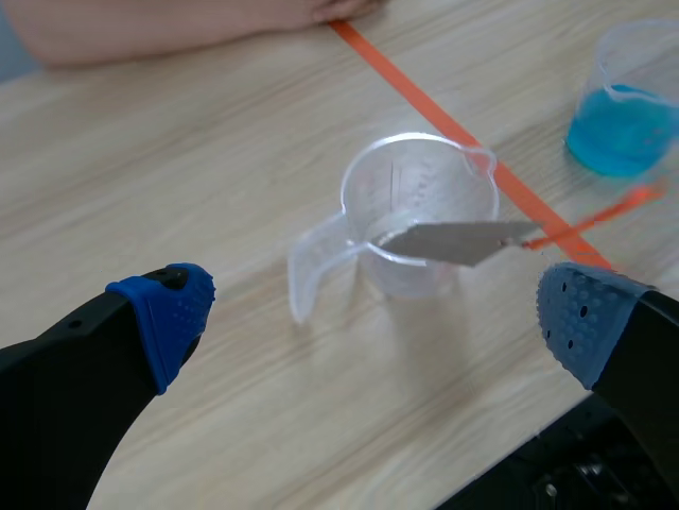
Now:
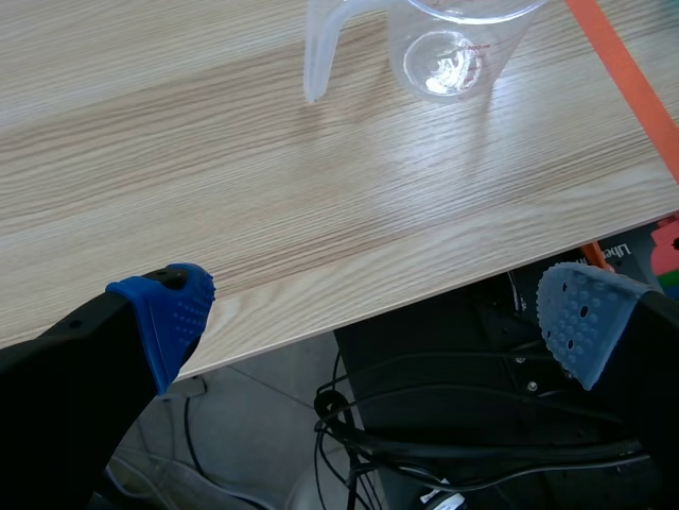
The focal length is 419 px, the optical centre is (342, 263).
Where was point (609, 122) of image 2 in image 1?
hidden
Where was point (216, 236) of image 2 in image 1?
[237, 477]
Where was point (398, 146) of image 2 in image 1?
[388, 343]
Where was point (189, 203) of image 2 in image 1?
[203, 446]
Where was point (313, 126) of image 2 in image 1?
[306, 341]
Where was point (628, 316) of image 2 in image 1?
on the gripper
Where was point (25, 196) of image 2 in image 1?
hidden
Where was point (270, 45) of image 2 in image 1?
[250, 270]
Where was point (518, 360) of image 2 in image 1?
[552, 492]
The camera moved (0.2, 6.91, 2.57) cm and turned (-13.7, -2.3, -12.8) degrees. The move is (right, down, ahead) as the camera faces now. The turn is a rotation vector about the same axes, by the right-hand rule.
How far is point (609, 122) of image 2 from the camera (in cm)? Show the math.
Match in image 1: hidden, so can't triangulate
Estimated depth: about 26.9 cm
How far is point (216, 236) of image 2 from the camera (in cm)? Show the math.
Match in image 1: (237, 477)
Lens distortion: small
With the camera's turn undone = (237, 477) rotated by (13.7, 2.3, 12.8) degrees = (232, 338)
Disparity in y = 338 - 236 = 102 px
Pixels from centre = 338 - 263 = 75 px
Depth = (focal length * move down - pixels from centre * move ahead) / disparity = (419 * 6.91 - 75 * 2.57) / 102 = (2895.29 - 192.75) / 102 = 2702.54 / 102 = 26.5 cm
